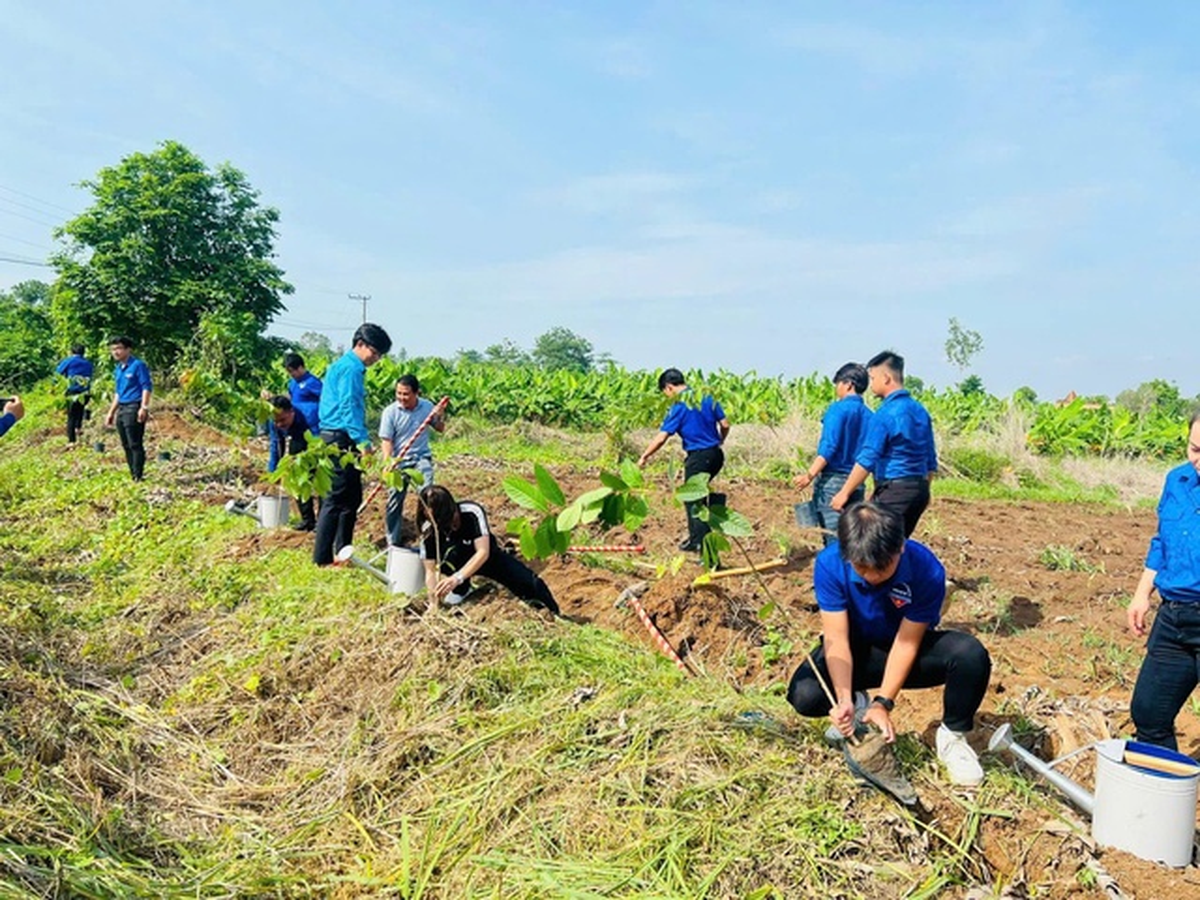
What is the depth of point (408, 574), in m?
4.82
